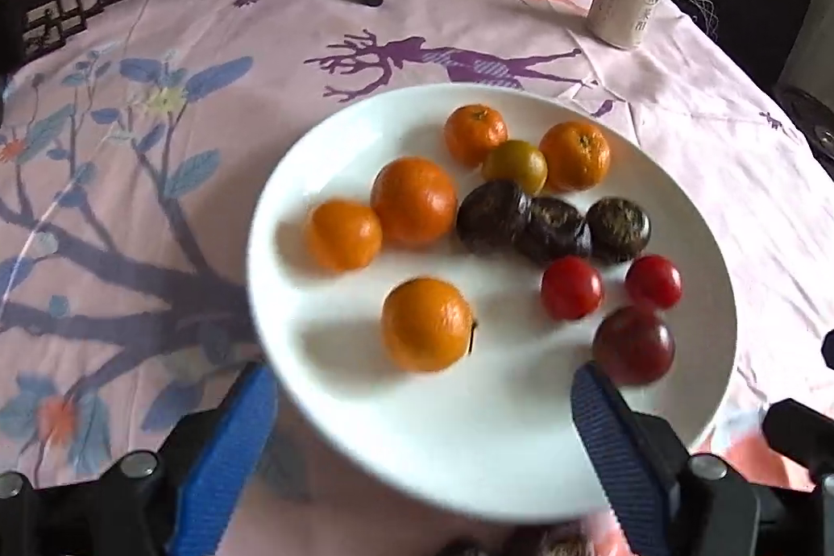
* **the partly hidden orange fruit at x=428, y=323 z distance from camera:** 7.6 inches
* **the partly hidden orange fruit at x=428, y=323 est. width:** 1.5 inches
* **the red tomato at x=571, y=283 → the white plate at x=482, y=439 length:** 3.3 inches
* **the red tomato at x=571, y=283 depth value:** 8.9 inches
